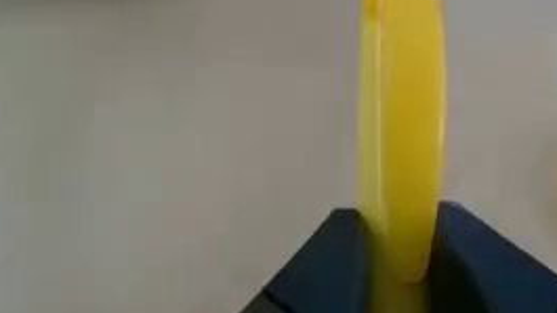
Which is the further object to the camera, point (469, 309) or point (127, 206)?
point (127, 206)

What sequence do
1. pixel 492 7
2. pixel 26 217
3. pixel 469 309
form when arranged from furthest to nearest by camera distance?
1. pixel 492 7
2. pixel 26 217
3. pixel 469 309

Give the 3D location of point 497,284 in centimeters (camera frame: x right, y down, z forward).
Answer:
(2.4, 1.4, 7.5)

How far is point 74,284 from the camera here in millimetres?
156

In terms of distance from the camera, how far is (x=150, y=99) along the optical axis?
166 millimetres

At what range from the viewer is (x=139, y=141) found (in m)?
0.16

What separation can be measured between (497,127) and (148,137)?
0.09 m

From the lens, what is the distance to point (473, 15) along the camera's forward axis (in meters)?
0.18

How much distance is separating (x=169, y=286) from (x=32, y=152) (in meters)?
0.04

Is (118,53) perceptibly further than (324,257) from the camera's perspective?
Yes

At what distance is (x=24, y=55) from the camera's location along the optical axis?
16.5 cm

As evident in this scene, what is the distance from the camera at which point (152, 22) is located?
6.69 inches

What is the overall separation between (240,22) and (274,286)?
0.11 meters

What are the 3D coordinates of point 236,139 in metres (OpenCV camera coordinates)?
(-0.010, -0.004, 0.166)

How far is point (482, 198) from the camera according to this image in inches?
6.72

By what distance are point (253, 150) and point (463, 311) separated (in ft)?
0.32

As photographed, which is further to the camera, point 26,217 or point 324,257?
point 26,217

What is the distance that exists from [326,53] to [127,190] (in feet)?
0.20

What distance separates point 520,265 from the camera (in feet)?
0.26

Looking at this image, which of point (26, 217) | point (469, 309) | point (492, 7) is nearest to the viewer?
point (469, 309)

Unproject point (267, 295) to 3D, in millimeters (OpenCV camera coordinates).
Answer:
(-1, 15, 75)

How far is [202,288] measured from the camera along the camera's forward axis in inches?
6.25
